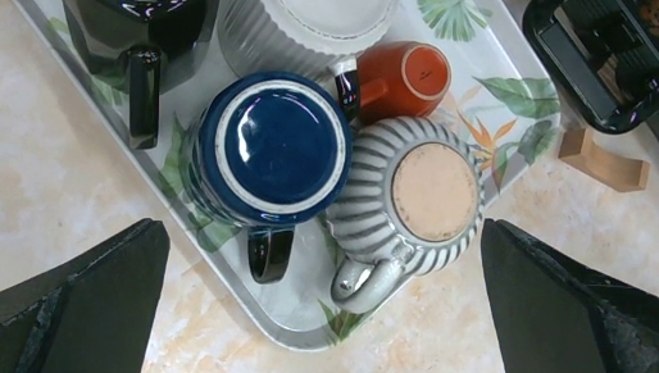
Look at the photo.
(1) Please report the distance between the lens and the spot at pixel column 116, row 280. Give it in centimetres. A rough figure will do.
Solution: About 11cm
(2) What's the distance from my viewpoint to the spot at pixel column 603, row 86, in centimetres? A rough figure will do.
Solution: About 45cm
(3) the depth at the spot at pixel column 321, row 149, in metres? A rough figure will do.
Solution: About 0.29m
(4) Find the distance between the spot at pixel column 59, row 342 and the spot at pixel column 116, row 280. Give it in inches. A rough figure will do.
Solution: About 1in
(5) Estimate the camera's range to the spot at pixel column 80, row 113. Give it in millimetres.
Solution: About 338mm
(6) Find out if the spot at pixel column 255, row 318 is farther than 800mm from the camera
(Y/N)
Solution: N
